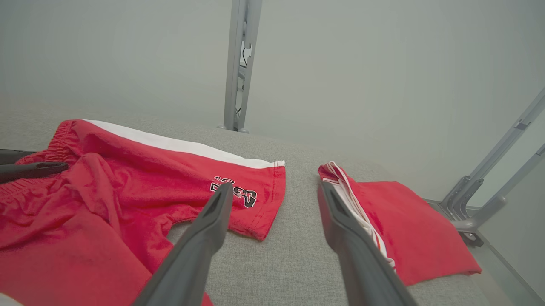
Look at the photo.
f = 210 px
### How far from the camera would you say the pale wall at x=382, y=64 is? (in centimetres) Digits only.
62.1

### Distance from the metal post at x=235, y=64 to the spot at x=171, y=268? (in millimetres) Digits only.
664

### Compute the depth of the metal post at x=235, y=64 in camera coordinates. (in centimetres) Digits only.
62.2

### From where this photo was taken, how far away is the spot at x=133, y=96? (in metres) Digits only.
0.652

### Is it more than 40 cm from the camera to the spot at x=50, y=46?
Yes.

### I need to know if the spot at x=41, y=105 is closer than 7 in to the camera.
No.

